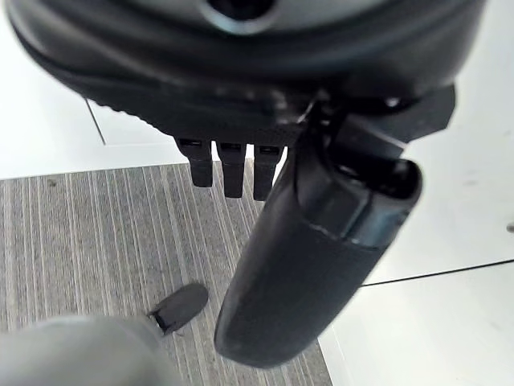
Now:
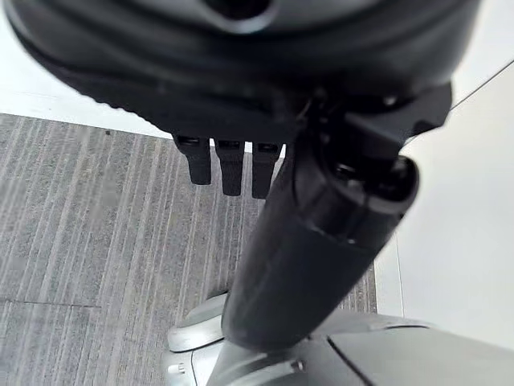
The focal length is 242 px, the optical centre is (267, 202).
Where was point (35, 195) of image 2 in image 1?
out of view
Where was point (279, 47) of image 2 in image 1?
on the gripper
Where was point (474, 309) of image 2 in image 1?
hidden
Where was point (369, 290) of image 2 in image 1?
hidden
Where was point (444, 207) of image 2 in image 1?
hidden
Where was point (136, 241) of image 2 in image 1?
[9, 307]
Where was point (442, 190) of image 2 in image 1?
hidden
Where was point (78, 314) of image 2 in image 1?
out of view
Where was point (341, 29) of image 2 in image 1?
on the gripper
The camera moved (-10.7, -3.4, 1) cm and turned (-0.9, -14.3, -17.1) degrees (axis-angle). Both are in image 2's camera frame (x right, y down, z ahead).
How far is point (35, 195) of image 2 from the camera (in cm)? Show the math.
Same point in image 1: out of view, so can't triangulate
Depth ≈ 56.2 cm
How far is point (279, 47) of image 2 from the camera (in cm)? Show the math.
Same point in image 1: it moves with the camera, so can't triangulate
Depth ≈ 4.6 cm
